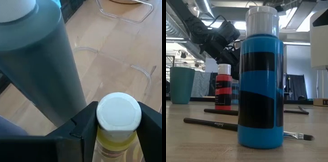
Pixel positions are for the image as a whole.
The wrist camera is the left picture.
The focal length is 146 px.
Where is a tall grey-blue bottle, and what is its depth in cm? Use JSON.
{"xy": [30, 58], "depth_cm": 7.2}
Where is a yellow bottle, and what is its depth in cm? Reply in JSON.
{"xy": [117, 119], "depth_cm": 8.1}
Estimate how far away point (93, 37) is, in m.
0.271
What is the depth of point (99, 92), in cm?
21.0
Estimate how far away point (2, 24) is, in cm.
6.5
